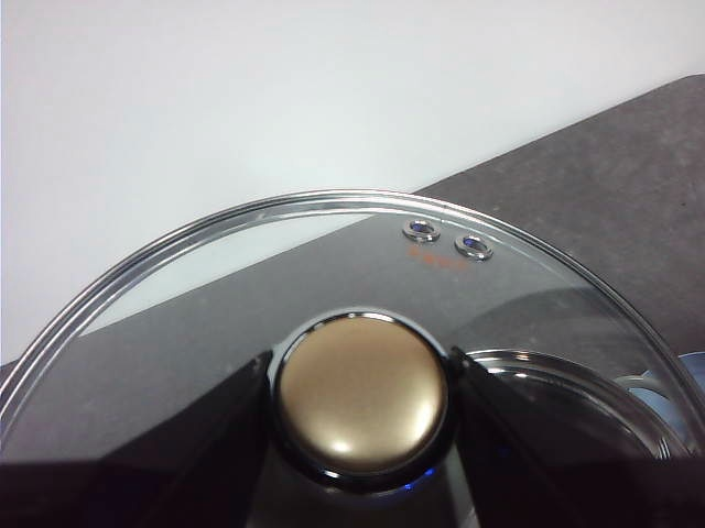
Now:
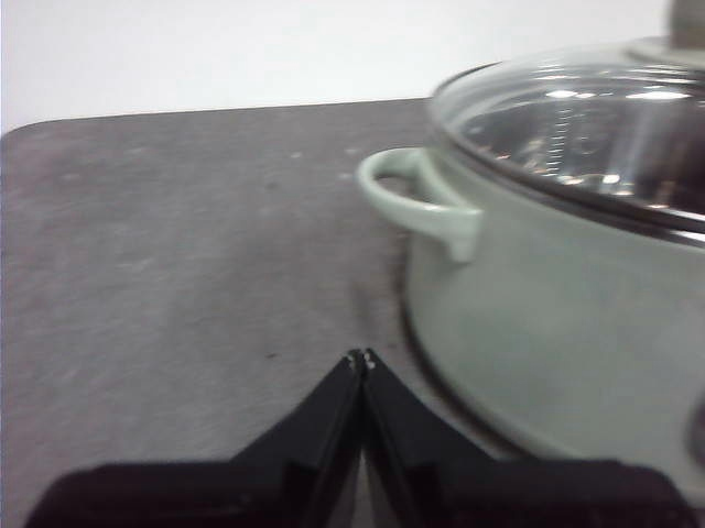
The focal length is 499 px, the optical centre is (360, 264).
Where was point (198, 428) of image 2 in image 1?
out of view
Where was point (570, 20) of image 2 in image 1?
[435, 138]
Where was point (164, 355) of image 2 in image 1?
out of view
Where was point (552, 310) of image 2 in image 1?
out of view
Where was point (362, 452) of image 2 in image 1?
on the gripper
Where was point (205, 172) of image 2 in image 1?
hidden
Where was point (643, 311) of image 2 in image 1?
out of view
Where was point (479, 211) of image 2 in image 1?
out of view
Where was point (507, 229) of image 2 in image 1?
out of view
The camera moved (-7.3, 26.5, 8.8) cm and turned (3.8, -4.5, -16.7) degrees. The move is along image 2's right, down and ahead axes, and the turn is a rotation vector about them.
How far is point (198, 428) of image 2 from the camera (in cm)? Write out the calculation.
Same point in image 1: out of view, so can't triangulate
Depth ~ 26.1 cm
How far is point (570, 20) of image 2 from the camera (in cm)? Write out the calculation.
Same point in image 1: (435, 138)
Lens distortion: small
Corrected for the turn = (435, 138) rotated by (-3.8, 4.5, 16.7) degrees = (503, 203)
Shift in y = 203 - 20 = 183 px
Pixels from centre = 203 - 264 = -61 px
Depth = (focal length * move down - pixels from centre * move ahead) / shift = (499 * 26.5 - (-61) * 8.8) / 183 = (13223.5 - (-536.8)) / 183 = 13760.3 / 183 = 75.2 cm
